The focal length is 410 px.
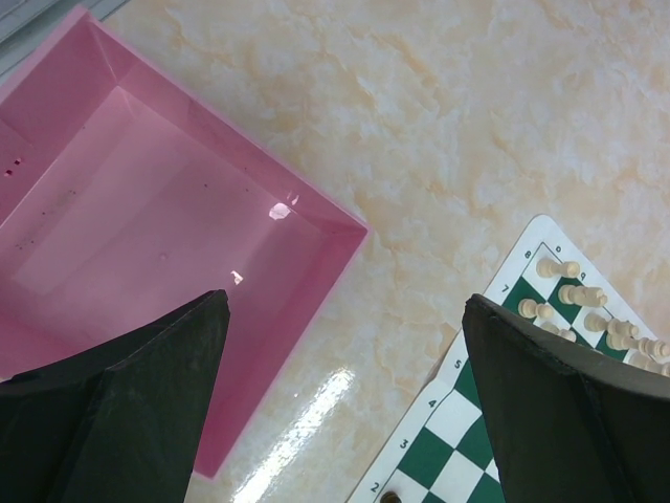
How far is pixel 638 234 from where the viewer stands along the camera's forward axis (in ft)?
1.291

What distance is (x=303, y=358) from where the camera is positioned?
285mm

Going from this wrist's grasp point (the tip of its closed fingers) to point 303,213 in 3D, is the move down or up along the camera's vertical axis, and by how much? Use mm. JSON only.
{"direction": "up", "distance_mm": 45}

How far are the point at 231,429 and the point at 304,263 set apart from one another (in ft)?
0.374

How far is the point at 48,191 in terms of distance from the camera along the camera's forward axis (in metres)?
0.231

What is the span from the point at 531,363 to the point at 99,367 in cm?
9.3

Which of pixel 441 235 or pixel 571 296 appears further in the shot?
pixel 571 296

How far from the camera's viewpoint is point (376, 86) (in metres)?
0.302

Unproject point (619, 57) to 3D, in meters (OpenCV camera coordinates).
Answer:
(0.265, -0.185, 0.384)

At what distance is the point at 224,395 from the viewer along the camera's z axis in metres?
0.262

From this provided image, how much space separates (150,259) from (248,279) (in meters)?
0.061

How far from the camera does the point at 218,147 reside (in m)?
0.244

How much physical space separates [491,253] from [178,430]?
0.941 ft

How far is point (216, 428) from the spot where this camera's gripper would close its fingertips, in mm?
136

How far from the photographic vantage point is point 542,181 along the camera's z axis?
0.353 m

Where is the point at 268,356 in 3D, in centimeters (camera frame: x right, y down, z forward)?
(-4.2, 6.0, 23.6)

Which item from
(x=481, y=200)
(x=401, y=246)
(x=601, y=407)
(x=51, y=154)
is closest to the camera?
(x=601, y=407)

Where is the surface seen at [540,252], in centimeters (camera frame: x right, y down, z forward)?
(17.3, 0.0, 35.2)

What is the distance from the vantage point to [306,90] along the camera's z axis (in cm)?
28.5

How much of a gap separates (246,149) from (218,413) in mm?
160

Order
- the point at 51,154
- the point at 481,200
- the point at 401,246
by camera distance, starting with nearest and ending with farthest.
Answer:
the point at 51,154
the point at 401,246
the point at 481,200

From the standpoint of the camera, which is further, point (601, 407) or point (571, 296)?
point (571, 296)

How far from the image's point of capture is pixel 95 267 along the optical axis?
23.9 cm

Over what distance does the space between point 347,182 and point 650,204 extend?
1.047 feet

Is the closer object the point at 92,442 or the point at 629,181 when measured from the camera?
the point at 92,442

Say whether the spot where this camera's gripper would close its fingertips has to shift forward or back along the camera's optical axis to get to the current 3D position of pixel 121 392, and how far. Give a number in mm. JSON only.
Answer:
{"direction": "back", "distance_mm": 68}

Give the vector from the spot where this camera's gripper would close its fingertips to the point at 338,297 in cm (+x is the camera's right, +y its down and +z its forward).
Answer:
(-0.2, 1.3, 14.4)
